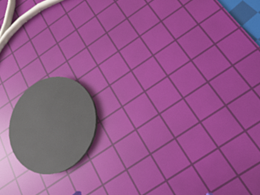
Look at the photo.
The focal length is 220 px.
<question>Quick check: how far is the surface at (175, 118) from the coaster at (53, 125)? Tell me briefly.</question>
<answer>The Euclidean distance from the surface at (175, 118) to the coaster at (53, 125) measures 10.5 cm.</answer>
<question>Quick check: how far is the surface at (62, 107) from the surface at (62, 175)? Tell me briefly.</question>
<answer>The Euclidean distance from the surface at (62, 107) to the surface at (62, 175) measures 5.7 cm.</answer>
<question>Quick check: how far is the surface at (177, 124) from the surface at (191, 124)? Tell me briefly.</question>
<answer>The Euclidean distance from the surface at (177, 124) to the surface at (191, 124) measures 1.1 cm.</answer>
